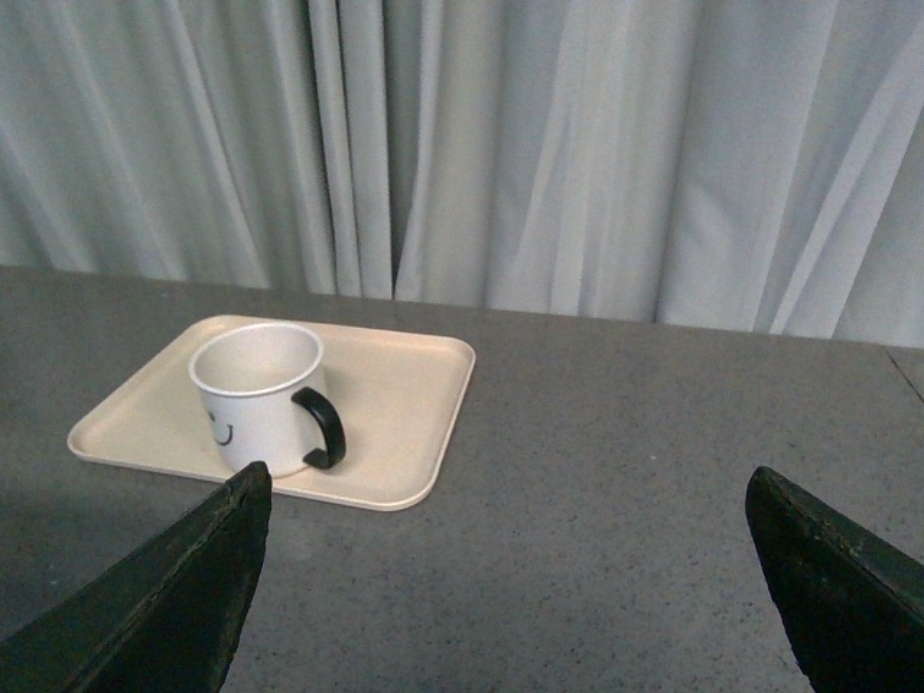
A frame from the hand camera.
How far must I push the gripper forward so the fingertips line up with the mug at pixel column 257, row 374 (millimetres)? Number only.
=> 308
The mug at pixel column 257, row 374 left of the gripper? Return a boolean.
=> true
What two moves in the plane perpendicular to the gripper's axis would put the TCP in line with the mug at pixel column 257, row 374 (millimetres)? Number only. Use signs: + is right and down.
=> (-171, 172)
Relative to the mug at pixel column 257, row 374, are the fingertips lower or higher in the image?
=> lower
